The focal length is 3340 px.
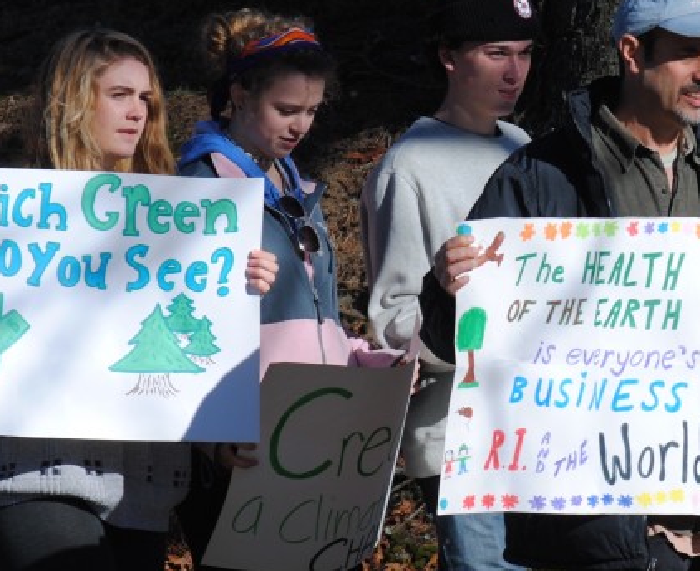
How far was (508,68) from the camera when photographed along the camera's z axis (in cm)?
896

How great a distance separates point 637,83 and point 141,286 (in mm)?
1324

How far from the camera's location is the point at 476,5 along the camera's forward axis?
894 cm

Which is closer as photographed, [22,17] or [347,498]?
[347,498]

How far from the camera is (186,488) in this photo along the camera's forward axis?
8.24 m

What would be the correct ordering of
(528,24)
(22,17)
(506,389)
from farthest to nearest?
(22,17)
(528,24)
(506,389)

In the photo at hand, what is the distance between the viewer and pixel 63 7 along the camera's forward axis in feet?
72.8

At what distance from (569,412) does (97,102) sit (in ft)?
4.82

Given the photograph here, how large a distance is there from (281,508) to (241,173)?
858 millimetres

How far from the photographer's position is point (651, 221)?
7.41 meters

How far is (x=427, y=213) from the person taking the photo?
8711 mm

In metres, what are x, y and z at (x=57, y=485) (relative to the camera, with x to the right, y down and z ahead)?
(-0.68, 0.47, 7.80)

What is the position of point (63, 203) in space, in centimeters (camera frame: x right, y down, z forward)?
(-69, -20, 805)

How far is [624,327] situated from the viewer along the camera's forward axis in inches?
297

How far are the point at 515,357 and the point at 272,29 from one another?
4.97 feet

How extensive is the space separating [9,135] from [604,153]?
38.7 feet

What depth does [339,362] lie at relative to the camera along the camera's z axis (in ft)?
28.1

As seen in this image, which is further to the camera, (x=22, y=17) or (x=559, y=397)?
(x=22, y=17)

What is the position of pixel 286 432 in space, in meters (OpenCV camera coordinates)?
(-0.16, 0.37, 8.43)

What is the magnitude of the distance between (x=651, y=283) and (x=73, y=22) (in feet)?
47.0

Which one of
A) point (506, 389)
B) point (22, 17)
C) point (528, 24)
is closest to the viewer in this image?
point (506, 389)

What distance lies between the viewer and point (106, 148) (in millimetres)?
8213
